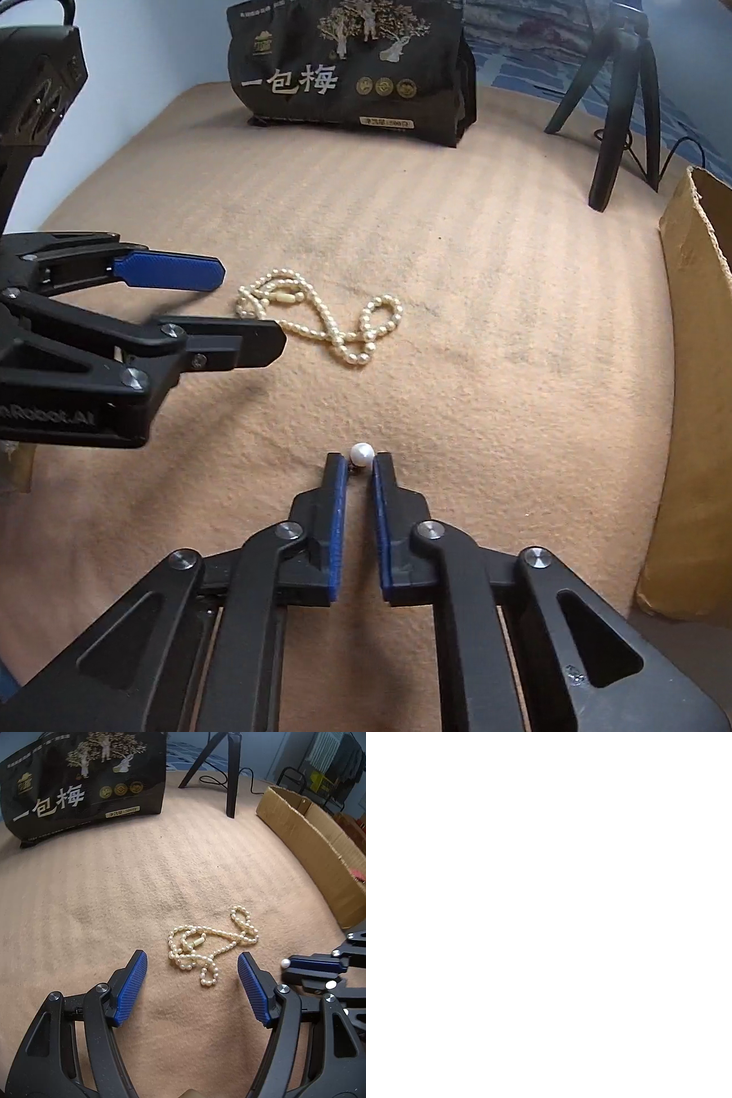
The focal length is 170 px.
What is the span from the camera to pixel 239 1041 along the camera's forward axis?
0.101m

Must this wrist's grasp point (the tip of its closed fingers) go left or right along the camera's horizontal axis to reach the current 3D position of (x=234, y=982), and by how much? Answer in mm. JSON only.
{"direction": "right", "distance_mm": 34}

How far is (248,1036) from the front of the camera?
0.337 feet

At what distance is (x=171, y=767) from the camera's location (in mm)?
382

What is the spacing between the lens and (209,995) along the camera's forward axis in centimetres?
11.7

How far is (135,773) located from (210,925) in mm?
197

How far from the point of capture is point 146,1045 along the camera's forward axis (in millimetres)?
94

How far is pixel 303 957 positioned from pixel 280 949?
0.97 inches

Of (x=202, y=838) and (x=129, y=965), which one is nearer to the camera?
(x=129, y=965)

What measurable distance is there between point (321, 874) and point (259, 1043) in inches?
8.54

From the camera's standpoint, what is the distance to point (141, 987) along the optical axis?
0.374 feet

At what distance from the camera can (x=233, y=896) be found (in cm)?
16.1

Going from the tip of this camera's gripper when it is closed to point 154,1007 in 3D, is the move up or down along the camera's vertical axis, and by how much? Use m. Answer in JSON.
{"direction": "down", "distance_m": 0.034}

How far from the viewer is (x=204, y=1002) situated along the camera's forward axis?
0.114 m

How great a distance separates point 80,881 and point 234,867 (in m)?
0.162

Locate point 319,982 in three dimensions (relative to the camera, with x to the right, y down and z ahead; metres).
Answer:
(0.107, 0.055, 0.098)

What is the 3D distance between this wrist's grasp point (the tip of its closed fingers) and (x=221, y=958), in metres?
0.025

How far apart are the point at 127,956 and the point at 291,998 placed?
11.0 cm

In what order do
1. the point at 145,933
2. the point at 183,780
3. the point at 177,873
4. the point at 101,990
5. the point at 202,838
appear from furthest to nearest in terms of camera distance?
the point at 183,780 → the point at 202,838 → the point at 177,873 → the point at 145,933 → the point at 101,990

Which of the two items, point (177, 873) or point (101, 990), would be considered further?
point (177, 873)

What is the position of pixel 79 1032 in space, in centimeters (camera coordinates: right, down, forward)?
(-7.8, 8.7, 8.9)

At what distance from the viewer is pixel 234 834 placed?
0.697ft

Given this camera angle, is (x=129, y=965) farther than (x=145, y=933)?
No

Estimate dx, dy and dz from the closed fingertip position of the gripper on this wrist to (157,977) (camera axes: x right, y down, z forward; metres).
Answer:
(-0.024, 0.015, -0.012)

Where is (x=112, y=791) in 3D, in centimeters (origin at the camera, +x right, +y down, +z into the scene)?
(-8.9, -15.0, 16.1)

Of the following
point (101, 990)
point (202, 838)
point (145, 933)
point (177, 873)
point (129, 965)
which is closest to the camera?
point (101, 990)

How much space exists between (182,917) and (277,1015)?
0.103 meters
